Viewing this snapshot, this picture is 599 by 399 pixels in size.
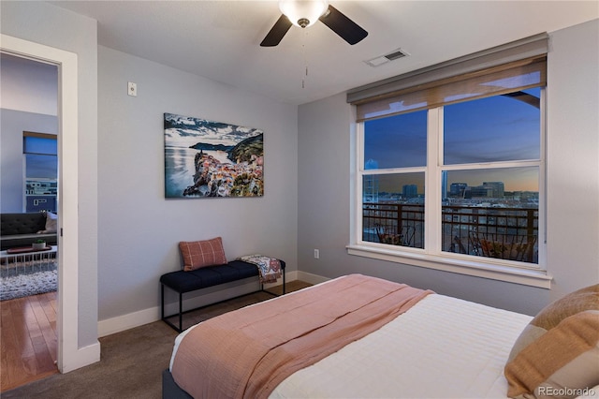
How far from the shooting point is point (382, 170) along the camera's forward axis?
368cm

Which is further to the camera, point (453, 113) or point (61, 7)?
point (453, 113)

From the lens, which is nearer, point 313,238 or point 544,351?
point 544,351

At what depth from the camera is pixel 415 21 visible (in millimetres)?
2240

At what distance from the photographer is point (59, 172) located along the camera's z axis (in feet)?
6.98

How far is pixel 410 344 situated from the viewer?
1.49 m

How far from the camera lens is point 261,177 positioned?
13.0ft

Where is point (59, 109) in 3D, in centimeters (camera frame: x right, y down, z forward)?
(-169, -63, 214)

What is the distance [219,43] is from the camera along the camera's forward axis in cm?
258

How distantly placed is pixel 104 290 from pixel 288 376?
7.48 feet

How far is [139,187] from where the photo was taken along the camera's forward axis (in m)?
2.92

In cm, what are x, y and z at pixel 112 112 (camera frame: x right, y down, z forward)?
(-168, -78, 273)

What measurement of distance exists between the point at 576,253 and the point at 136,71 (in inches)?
159

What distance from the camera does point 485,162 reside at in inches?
115

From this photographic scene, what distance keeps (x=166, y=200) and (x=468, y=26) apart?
121 inches

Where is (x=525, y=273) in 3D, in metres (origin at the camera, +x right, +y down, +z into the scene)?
(1.88, 0.62, 2.53)

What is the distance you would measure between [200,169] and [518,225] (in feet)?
10.6

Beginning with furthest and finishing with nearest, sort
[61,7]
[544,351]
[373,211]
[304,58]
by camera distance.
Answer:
[373,211], [304,58], [61,7], [544,351]

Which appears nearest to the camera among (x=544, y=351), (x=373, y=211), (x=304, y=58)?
(x=544, y=351)

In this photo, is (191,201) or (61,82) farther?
(191,201)

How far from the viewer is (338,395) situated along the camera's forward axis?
3.64 feet

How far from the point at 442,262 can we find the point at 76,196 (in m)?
3.18

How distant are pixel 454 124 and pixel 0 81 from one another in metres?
5.84
